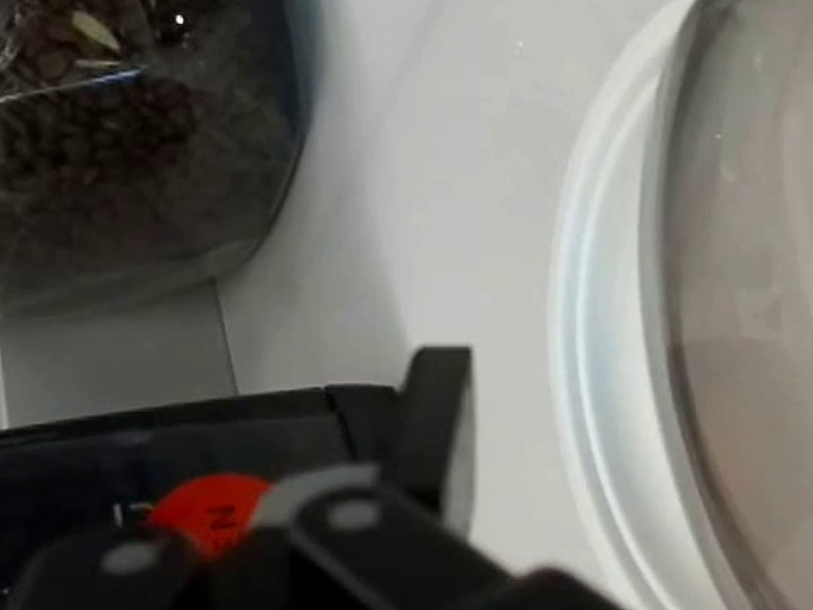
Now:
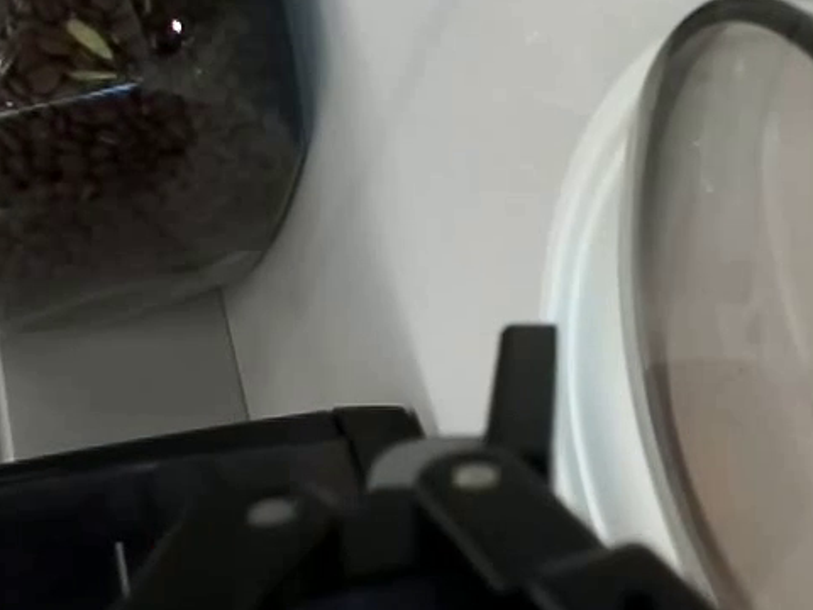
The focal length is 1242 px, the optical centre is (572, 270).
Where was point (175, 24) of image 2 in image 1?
[178, 17]
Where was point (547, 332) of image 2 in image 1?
moved
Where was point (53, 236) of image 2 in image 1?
[54, 220]
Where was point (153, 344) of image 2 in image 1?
[148, 333]
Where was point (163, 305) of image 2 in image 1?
[158, 295]
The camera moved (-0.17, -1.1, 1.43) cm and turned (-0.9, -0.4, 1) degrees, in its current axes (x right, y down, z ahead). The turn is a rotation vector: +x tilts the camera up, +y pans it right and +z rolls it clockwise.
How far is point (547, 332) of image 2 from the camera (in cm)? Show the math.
In image 1: it moved, so can't triangulate
Depth ≈ 16.0 cm
